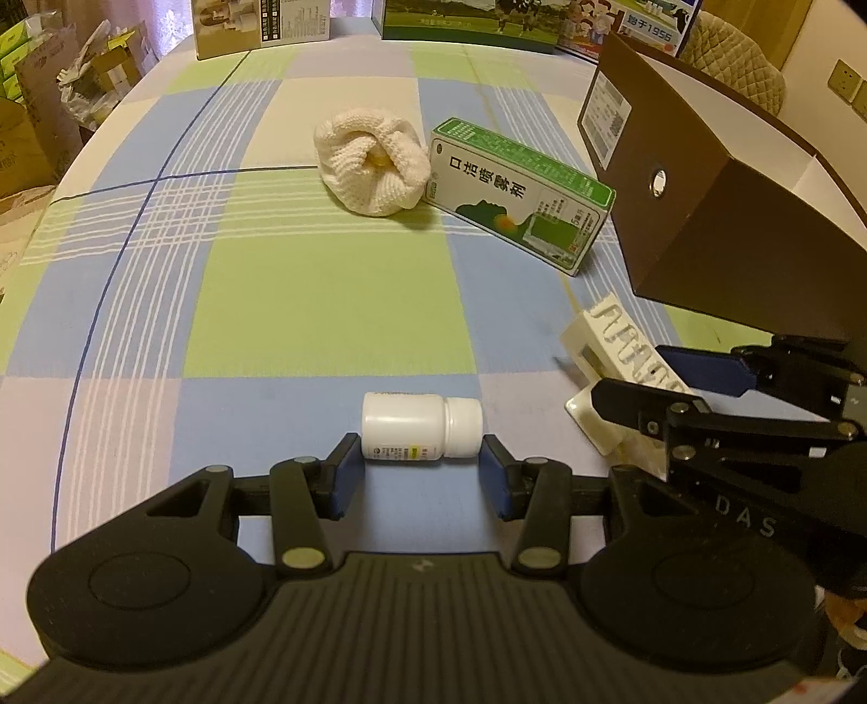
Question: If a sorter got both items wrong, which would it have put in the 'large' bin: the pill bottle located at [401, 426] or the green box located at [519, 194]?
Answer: The pill bottle

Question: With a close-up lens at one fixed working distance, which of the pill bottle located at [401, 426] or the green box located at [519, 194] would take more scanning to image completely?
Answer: The green box

